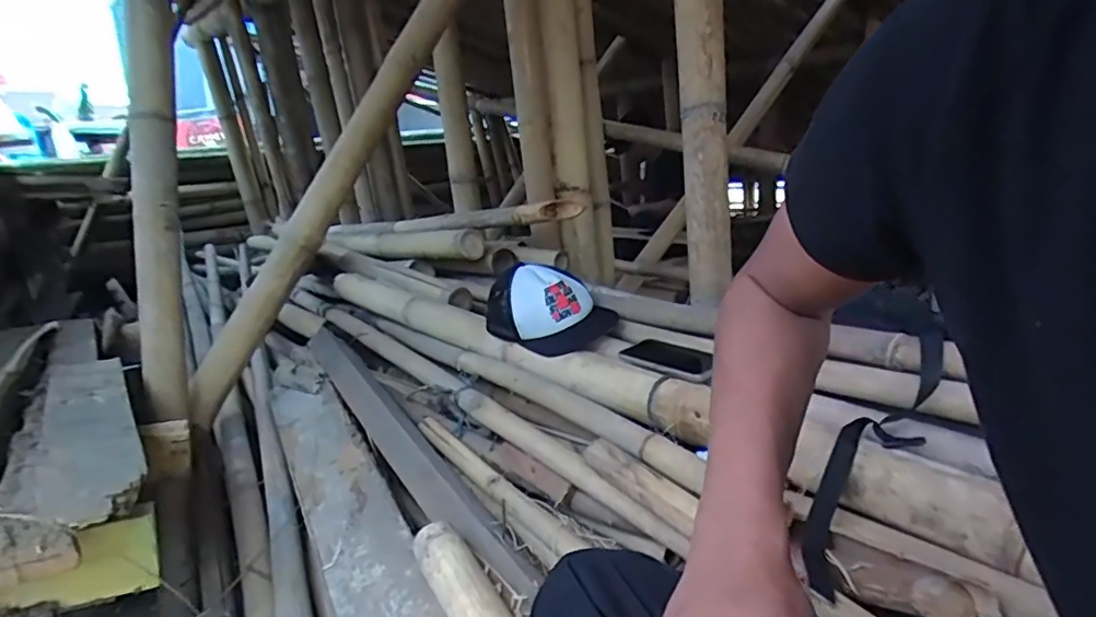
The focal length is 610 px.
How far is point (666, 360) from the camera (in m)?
0.929
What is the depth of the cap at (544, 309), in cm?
113.9
